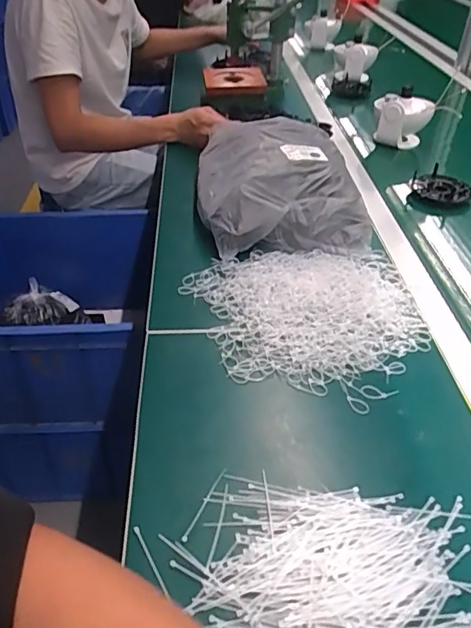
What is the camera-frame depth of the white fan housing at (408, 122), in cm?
106.8
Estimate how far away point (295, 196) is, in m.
0.811
